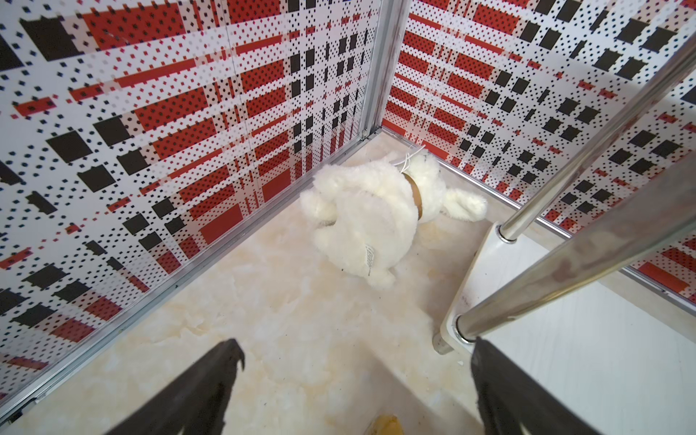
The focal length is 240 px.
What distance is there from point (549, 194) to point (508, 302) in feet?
0.507

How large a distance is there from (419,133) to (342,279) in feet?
1.310

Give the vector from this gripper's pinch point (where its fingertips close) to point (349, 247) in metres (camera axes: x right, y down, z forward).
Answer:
(-0.002, -0.014, 0.198)

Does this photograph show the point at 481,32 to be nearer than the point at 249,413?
No

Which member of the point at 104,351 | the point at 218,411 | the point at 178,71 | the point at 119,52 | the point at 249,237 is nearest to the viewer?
the point at 218,411

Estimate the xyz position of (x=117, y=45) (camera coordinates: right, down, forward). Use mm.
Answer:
(-184, -124, 191)

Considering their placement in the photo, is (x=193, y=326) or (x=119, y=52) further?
(x=193, y=326)

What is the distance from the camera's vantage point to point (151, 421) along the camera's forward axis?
0.061 meters

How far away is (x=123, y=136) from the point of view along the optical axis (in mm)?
226

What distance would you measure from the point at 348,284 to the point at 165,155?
263 millimetres

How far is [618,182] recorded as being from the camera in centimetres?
42.3

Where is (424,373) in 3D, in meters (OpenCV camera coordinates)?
(0.088, 0.179, 0.293)

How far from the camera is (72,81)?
182mm

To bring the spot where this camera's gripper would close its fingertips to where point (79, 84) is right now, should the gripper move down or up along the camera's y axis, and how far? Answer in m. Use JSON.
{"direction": "up", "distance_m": 0.143}

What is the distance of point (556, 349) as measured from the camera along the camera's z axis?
10.49 inches

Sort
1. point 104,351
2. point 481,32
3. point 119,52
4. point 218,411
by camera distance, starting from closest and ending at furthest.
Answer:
point 218,411 < point 119,52 < point 104,351 < point 481,32

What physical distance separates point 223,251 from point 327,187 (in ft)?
0.712

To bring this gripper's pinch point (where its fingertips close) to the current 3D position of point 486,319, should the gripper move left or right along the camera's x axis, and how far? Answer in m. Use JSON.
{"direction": "right", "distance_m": 0.126}

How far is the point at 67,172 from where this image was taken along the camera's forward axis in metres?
0.206

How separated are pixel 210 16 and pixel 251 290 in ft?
0.930

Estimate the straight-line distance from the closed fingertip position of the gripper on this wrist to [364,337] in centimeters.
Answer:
23.2

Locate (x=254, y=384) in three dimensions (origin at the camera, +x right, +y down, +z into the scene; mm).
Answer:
(-104, 172, 263)

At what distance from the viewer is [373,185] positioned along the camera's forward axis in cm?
31.1

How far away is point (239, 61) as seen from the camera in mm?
280

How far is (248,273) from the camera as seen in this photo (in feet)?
1.090

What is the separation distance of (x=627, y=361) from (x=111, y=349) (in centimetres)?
56.3

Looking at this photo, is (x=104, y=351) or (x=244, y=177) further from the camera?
(x=244, y=177)
